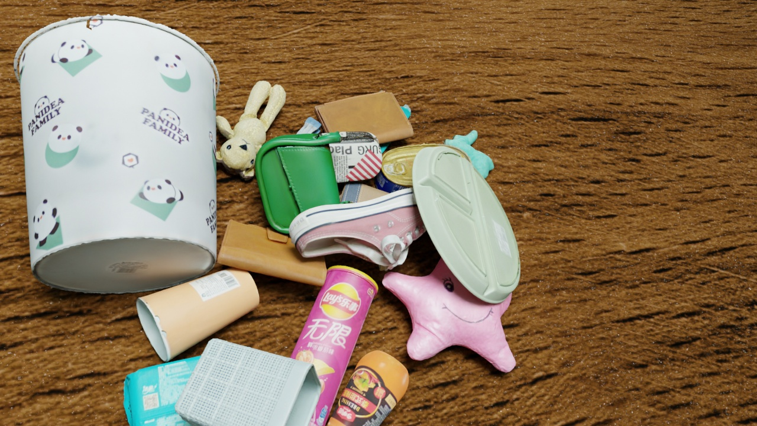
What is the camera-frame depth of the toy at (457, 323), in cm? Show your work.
Opposite edges: (392, 293), (511, 294)
Actual size across the line of sight ≈ 15.8 cm
Size in the image = √((511 − 392)² + (294 − 293)²) = 119 px
Focal length ≈ 540 px
Distance = focal length × actual size / size in the image = 540 × 15.8 / 119 = 71.7 cm
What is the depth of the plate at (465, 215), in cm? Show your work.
Opposite edges: (427, 146), (504, 300)
Actual size across the line of sight ≈ 22.9 cm
Size in the image = √((504 − 427)² + (300 − 146)²) = 172 px
Distance = focal length × actual size / size in the image = 540 × 22.9 / 172 = 71.9 cm
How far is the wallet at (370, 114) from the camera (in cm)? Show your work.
Opposite edges: (323, 129), (403, 113)
Actual size across the line of sight ≈ 13.0 cm
Size in the image = √((403 − 323)² + (129 − 113)²) = 82 px
Distance = focal length × actual size / size in the image = 540 × 13.0 / 82 = 85.6 cm
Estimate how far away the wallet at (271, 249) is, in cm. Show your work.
Opposite edges: (221, 241), (325, 265)
Actual size across the line of sight ≈ 13.6 cm
Size in the image = √((325 − 221)² + (265 − 241)²) = 107 px
Distance = focal length × actual size / size in the image = 540 × 13.6 / 107 = 68.6 cm
